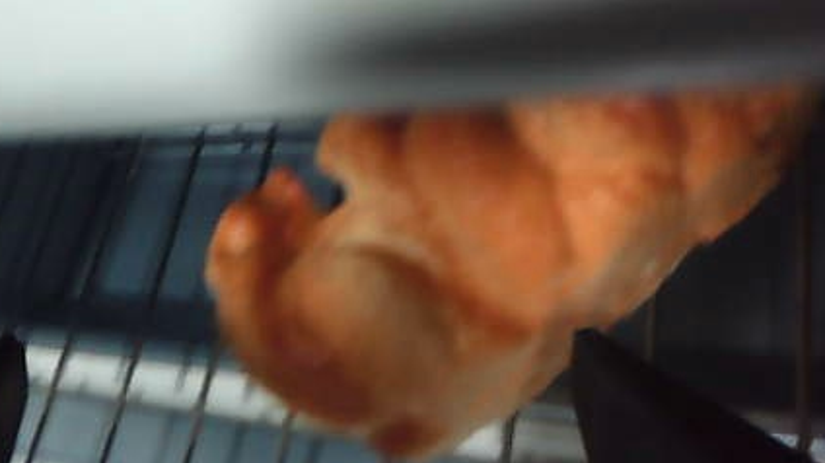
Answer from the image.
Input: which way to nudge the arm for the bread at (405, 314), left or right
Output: right
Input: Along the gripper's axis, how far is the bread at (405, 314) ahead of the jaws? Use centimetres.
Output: 1.0
